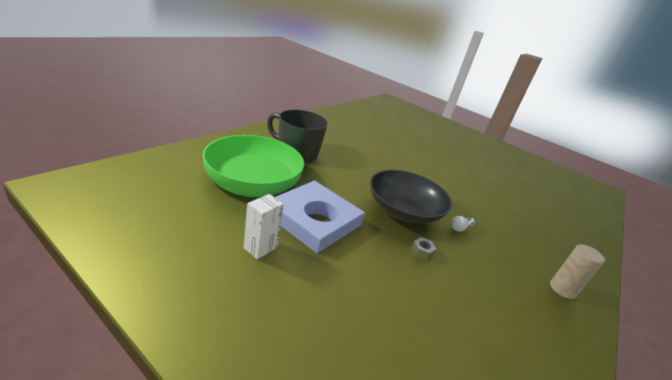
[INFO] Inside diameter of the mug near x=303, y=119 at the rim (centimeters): 8.0
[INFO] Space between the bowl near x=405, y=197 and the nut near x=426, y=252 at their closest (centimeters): 2.5
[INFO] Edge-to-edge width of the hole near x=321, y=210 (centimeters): 4.6
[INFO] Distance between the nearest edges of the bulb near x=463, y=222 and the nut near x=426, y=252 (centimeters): 6.8
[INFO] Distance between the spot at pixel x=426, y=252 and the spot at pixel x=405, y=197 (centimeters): 13.9
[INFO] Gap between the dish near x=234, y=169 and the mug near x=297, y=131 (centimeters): 0.6
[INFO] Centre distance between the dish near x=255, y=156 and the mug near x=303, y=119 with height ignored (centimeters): 11.8
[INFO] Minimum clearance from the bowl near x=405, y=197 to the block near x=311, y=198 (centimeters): 3.2
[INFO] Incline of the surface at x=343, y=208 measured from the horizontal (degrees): 0
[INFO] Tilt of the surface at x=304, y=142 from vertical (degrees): 5
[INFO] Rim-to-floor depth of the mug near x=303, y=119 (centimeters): 5.9
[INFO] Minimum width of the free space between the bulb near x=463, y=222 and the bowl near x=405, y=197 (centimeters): 1.4
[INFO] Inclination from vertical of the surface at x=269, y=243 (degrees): 0
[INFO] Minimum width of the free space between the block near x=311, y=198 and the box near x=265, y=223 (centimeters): 3.2
